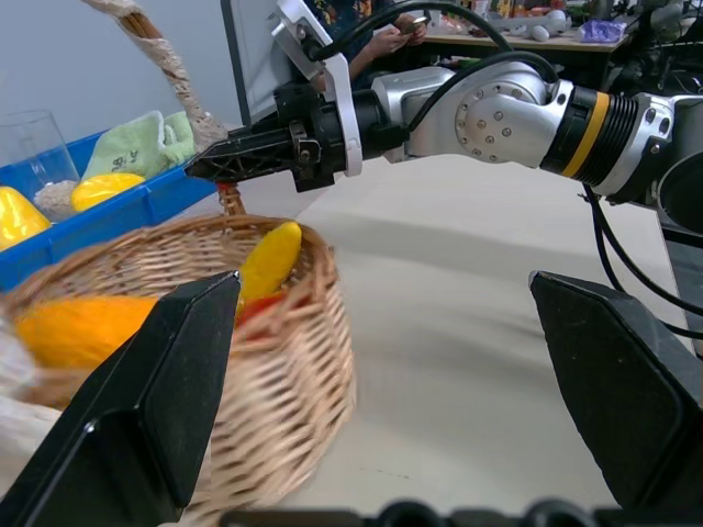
In the actual world, the surface at 482,351 is how far from the surface at 666,489 in metres? Round it.
About 0.28 metres.
i need the depth for the surface at 666,489
I need it in metres. Round it.
About 0.06 metres.
In this image, which is closer: the surface at 86,226 or the surface at 519,132?
The surface at 519,132.
At what distance from the camera does the surface at 482,351 appear in metres? Round it.
About 0.33 metres.
Is the surface at 258,250 nearer the camera than the surface at 654,358, or is it the reverse?
The surface at 654,358.
